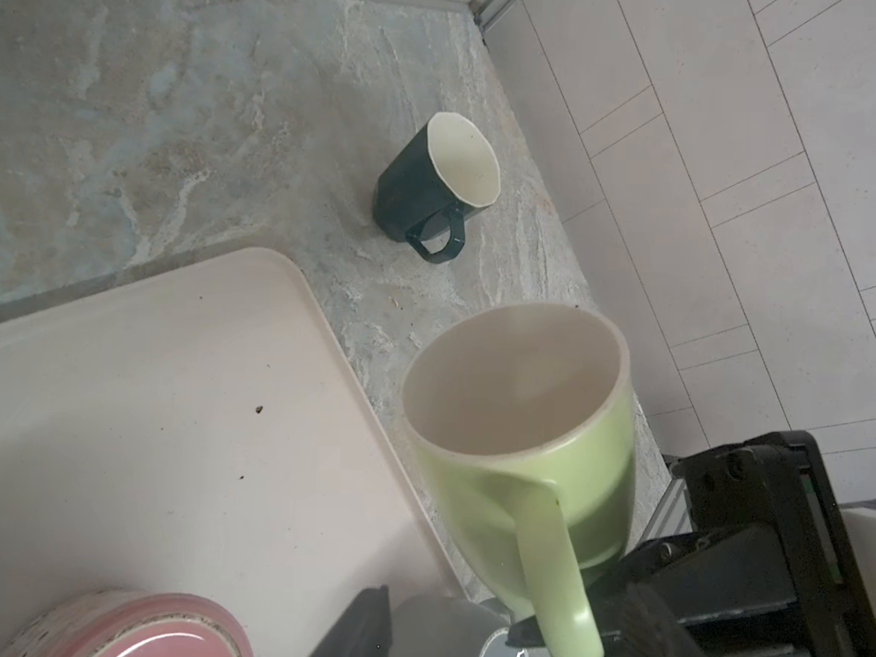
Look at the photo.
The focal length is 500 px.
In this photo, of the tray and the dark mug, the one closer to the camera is the tray.
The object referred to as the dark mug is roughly 12.1 cm long.
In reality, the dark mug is 8.2 cm wide.
